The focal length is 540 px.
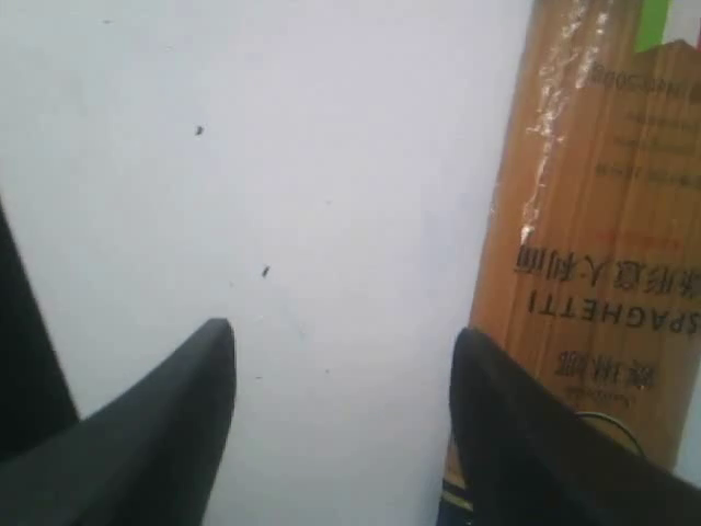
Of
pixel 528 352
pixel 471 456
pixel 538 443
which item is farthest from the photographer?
pixel 528 352

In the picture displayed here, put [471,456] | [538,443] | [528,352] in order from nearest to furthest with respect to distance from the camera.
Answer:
[538,443] → [471,456] → [528,352]

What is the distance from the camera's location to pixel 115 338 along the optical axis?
209 millimetres

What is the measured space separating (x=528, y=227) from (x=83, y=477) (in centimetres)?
15.9

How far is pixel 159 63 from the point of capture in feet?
0.640

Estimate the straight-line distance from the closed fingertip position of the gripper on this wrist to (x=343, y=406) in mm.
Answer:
102

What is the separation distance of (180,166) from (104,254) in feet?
0.144

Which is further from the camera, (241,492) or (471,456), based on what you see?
(241,492)

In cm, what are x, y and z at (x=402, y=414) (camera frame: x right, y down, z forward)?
(2.1, 7.0, 21.7)

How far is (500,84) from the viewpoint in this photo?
0.199 meters

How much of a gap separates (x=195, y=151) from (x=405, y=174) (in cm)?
7.8

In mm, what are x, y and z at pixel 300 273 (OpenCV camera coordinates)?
(-19, 13, 208)

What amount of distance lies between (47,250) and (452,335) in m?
0.157

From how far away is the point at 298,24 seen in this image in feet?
0.639

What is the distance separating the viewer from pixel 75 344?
0.209 metres

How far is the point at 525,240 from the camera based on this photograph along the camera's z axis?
0.189 meters

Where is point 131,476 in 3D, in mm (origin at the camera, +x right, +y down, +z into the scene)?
(-28, 31, 70)

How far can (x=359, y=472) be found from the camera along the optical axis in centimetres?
22.0

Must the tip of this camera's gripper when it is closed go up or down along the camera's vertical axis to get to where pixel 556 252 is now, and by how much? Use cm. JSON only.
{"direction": "up", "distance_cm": 2.7}

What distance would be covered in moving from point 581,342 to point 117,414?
0.516ft

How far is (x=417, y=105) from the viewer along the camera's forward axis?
7.87 inches

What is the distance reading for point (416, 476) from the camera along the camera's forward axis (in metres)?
0.220

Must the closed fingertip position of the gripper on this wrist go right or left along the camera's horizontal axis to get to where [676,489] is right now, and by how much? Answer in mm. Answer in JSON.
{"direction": "right", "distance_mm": 42}

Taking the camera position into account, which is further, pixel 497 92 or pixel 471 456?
pixel 497 92

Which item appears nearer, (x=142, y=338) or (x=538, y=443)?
(x=538, y=443)

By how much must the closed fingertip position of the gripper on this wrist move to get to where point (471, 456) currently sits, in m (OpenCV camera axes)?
(0.027, 0.014, -0.004)

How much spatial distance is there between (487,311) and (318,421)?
0.080 meters
